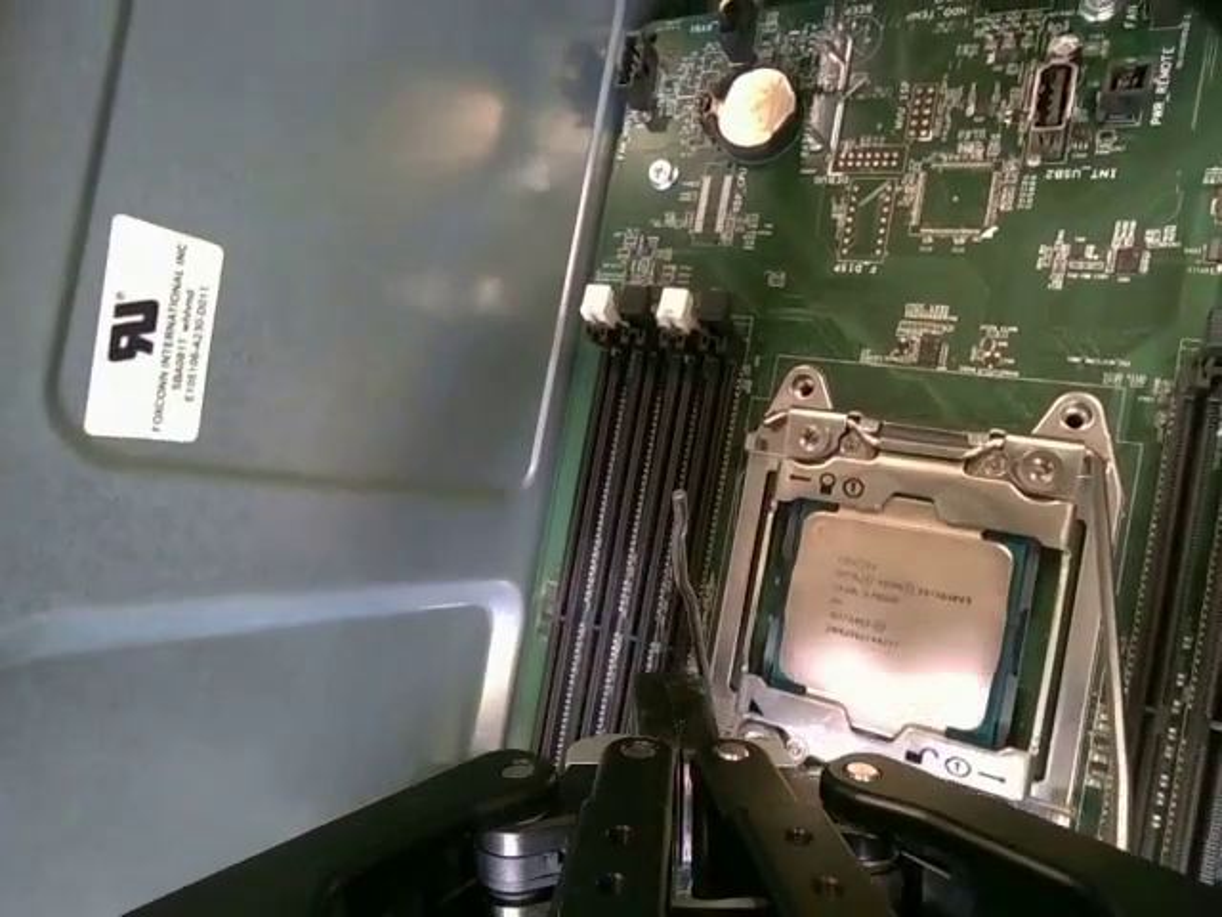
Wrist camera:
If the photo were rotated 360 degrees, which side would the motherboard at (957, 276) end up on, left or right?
right
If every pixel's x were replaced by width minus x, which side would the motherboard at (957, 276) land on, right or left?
left
